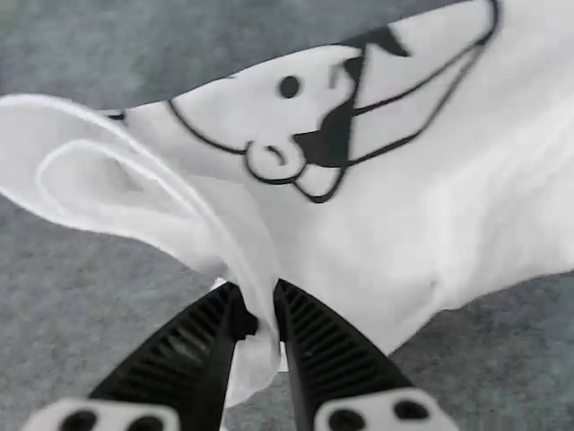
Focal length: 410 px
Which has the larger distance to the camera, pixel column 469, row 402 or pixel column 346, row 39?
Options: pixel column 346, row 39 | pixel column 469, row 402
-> pixel column 469, row 402
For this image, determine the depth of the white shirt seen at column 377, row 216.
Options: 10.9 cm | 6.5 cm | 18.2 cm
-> 18.2 cm
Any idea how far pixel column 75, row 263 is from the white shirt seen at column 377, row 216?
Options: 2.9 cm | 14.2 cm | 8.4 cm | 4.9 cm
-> 14.2 cm
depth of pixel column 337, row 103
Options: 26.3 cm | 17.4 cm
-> 17.4 cm
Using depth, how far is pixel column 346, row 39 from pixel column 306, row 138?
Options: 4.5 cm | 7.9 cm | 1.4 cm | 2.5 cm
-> 4.5 cm
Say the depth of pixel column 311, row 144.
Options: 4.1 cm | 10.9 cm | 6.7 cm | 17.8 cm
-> 17.8 cm
